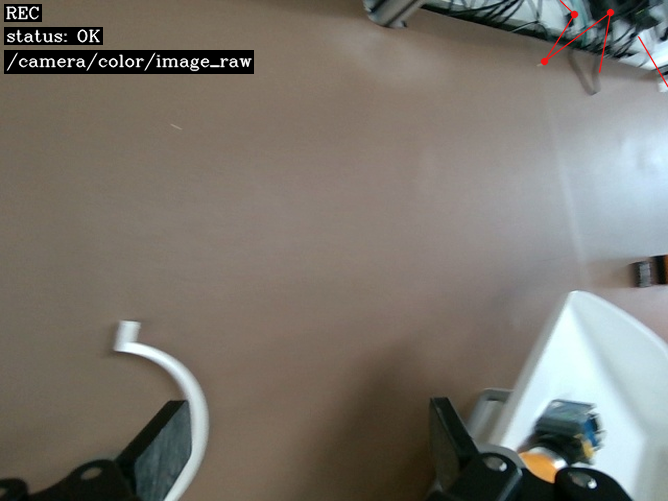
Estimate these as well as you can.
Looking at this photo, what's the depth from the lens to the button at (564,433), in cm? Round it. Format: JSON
{"answer_cm": 40}

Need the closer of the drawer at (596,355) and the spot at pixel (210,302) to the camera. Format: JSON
{"answer": "spot at pixel (210,302)"}

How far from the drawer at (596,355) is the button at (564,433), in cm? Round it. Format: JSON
{"answer_cm": 13}

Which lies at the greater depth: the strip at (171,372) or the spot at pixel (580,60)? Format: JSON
{"answer": "spot at pixel (580,60)"}

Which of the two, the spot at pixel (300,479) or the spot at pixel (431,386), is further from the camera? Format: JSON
{"answer": "spot at pixel (431,386)"}

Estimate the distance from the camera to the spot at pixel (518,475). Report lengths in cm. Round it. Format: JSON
{"answer_cm": 10}

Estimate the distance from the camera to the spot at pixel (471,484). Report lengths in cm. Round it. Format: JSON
{"answer_cm": 10}

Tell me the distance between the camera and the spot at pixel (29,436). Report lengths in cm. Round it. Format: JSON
{"answer_cm": 31}

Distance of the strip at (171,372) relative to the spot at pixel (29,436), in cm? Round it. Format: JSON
{"answer_cm": 11}

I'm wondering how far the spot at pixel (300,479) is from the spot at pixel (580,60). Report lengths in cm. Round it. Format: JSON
{"answer_cm": 107}

